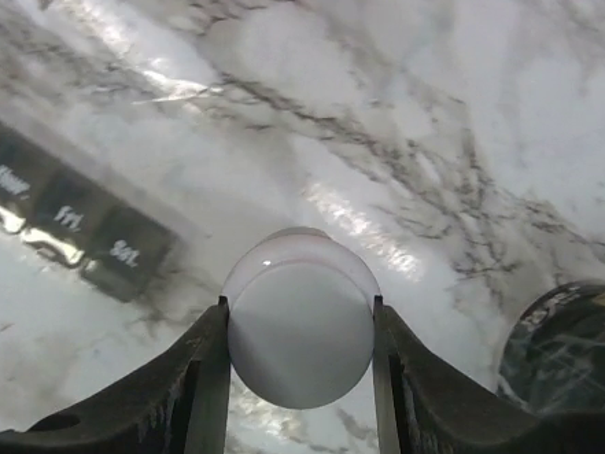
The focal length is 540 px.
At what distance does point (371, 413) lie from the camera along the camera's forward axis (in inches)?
11.08

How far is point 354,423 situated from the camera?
11.06 inches

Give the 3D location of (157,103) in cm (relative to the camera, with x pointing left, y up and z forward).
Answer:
(7.0, 6.0, 26.7)

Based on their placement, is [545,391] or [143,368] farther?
[545,391]

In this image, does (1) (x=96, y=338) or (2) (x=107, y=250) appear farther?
(1) (x=96, y=338)

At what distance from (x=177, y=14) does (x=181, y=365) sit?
0.213 m

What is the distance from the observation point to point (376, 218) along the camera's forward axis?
277 mm

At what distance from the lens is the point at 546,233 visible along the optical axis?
0.930 ft

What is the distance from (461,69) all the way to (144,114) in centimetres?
16.1

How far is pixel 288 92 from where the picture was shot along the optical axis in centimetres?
27.1

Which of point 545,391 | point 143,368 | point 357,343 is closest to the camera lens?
point 143,368

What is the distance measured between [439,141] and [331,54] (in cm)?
7.1

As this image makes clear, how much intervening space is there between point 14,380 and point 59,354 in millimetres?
26

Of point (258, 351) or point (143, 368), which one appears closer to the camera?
point (143, 368)

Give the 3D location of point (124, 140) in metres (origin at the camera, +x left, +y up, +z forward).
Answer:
(0.086, 0.042, 0.267)

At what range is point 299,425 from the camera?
279 millimetres

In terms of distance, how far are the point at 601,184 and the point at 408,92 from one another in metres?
0.118

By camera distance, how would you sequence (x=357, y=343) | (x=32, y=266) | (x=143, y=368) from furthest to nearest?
(x=32, y=266), (x=357, y=343), (x=143, y=368)

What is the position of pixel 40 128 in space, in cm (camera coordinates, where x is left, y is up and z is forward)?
(12.5, 4.7, 26.3)

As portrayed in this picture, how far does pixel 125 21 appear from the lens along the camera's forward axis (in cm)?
26.4

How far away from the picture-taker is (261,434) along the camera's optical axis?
0.278 m

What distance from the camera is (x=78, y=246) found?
0.805ft

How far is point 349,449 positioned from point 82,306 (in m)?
0.155
